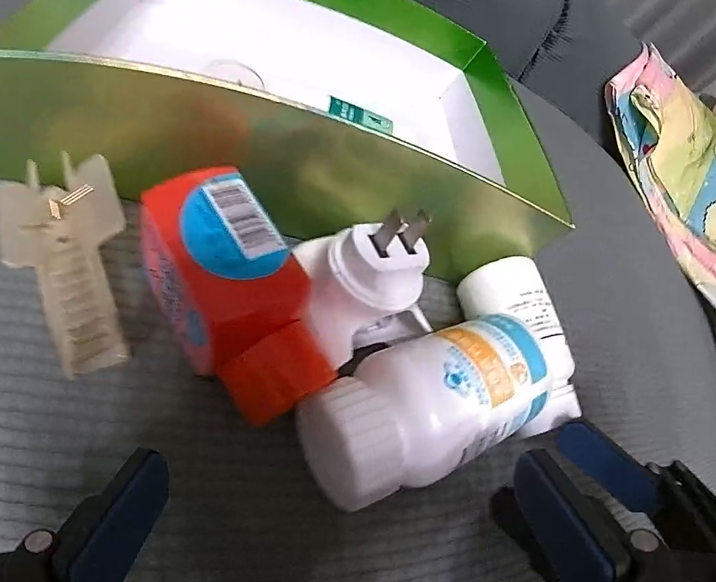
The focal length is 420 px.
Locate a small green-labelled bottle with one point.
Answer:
(359,115)

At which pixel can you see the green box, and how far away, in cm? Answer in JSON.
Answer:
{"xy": [210, 127], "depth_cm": 12.4}

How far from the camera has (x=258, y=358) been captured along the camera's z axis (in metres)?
0.114

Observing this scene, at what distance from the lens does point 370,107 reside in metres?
0.262

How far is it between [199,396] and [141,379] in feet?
0.069

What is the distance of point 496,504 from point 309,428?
0.100 m

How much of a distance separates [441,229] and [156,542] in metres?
0.158

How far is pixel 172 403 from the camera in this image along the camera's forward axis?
0.123 metres

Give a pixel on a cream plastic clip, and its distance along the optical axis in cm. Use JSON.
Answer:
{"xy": [64, 263], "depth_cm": 9.9}

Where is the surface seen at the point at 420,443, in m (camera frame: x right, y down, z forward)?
(0.018, 0.043, 0.112)

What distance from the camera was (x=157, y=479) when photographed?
88 mm

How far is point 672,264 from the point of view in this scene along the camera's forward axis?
547 millimetres

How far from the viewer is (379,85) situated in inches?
11.13

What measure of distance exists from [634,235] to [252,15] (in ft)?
1.651

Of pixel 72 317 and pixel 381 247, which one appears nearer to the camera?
pixel 72 317

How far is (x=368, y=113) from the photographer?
0.837ft

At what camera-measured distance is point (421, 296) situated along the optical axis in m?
0.201

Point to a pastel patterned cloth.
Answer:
(705,188)

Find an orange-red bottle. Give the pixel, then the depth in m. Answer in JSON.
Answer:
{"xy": [223, 283], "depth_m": 0.107}

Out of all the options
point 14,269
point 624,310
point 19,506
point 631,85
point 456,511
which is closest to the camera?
point 19,506

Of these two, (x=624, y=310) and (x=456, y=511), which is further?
(x=624, y=310)

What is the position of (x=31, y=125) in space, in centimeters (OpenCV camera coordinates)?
(-11.5, -6.4, 10.7)
